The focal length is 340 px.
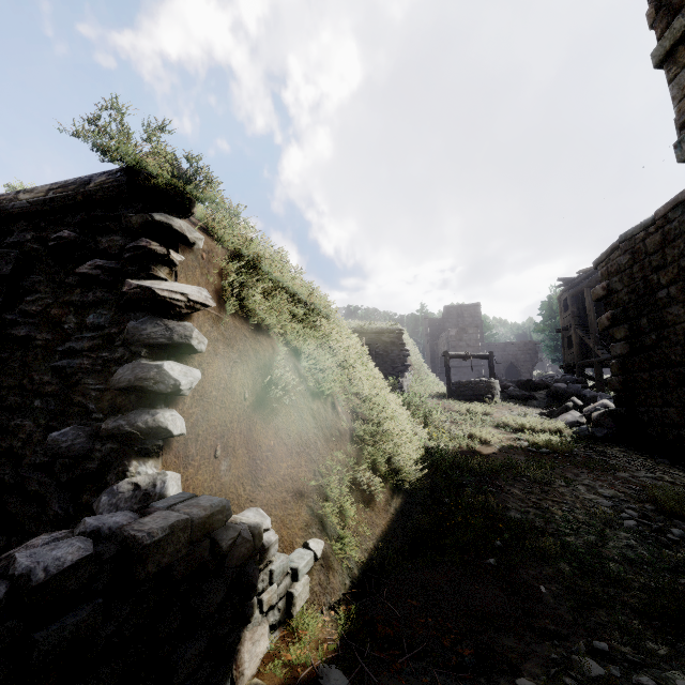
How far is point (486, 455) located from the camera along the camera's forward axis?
665cm

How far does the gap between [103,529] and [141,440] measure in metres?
0.63

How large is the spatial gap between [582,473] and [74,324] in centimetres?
751

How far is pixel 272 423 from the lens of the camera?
2.73 metres

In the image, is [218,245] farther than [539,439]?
No

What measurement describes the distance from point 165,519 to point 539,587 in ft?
10.3

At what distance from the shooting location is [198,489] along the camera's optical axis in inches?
78.6

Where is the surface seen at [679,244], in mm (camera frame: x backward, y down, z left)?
(-6871, -1965, -6753)

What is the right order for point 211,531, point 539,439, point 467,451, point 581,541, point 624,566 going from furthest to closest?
point 539,439, point 467,451, point 581,541, point 624,566, point 211,531

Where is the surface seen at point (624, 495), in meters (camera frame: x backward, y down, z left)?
(-5.25, 2.34, -4.32)

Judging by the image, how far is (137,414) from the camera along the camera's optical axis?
172 centimetres

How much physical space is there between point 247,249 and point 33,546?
2.71 metres

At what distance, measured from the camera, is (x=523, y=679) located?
1851 millimetres

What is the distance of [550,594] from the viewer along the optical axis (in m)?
2.79

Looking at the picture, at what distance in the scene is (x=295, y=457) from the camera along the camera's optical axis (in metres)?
2.76

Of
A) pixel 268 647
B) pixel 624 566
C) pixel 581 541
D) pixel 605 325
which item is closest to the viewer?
pixel 268 647

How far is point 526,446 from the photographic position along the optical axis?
741 cm

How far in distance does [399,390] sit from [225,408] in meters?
11.0

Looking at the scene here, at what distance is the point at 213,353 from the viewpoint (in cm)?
238

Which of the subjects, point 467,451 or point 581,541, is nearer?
point 581,541

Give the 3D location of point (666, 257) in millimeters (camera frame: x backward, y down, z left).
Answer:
(-7211, -1791, -6817)

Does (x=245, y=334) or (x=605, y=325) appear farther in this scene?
(x=605, y=325)

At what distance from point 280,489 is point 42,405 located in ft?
5.32
